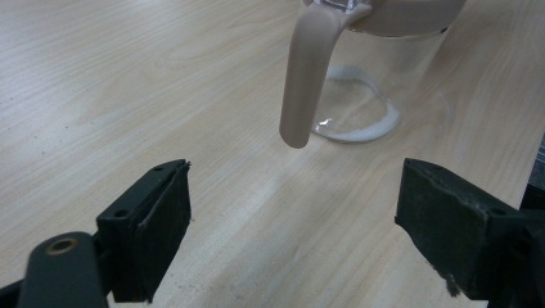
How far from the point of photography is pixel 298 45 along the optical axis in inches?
4.39

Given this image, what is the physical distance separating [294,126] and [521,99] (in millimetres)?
202

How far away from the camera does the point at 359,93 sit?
0.698 ft

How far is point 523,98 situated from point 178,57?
28.1cm

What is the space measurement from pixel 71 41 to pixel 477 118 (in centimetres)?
33.8

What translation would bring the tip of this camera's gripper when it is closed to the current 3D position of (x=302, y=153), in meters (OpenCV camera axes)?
(0.009, -0.008, 0.064)

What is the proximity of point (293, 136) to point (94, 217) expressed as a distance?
0.112m

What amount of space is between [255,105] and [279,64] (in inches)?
2.13

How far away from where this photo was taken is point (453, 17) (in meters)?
0.123

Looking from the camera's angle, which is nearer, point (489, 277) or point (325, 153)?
point (489, 277)

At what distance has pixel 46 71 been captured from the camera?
0.711 ft

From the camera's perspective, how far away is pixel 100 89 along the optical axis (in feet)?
0.680

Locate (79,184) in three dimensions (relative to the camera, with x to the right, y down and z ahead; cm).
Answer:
(-11.0, 1.7, 15.7)

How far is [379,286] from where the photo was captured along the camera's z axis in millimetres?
130

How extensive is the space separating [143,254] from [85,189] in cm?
11.6

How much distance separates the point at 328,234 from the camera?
145 millimetres

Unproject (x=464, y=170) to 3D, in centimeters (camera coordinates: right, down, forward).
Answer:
(12.0, 1.0, 17.3)

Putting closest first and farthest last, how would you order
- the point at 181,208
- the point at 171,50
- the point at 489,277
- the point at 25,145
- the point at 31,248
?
the point at 489,277 < the point at 181,208 < the point at 31,248 < the point at 25,145 < the point at 171,50

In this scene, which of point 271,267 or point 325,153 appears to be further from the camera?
point 325,153

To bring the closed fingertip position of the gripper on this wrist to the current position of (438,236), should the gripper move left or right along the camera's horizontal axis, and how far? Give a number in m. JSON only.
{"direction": "right", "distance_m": 0.035}

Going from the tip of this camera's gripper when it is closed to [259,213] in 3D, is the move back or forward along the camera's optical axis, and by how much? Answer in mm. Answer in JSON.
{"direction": "forward", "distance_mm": 37}

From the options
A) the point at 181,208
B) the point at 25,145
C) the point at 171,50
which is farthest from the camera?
the point at 171,50

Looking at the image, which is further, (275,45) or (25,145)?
(275,45)

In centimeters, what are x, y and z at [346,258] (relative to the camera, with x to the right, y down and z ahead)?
(3.6, 5.2, 13.8)

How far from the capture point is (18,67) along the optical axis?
218mm

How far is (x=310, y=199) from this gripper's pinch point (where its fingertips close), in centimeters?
4.9

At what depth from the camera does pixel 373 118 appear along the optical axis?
196 mm
